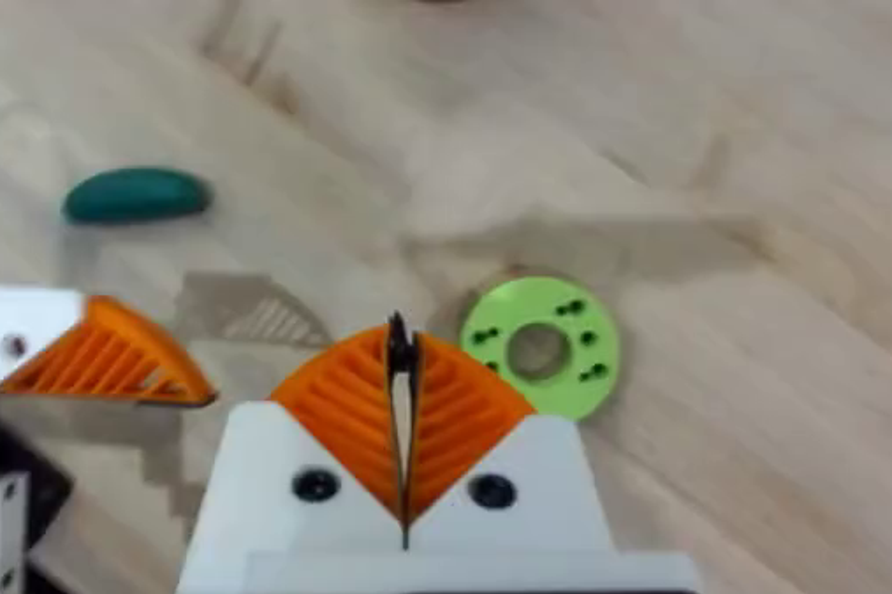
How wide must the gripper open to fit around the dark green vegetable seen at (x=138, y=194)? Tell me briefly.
I'd put it at 3.3 cm.
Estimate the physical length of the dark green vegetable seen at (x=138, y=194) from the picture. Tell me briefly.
That's around 8.5 cm.
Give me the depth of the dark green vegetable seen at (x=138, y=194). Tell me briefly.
The depth is 37.6 cm.
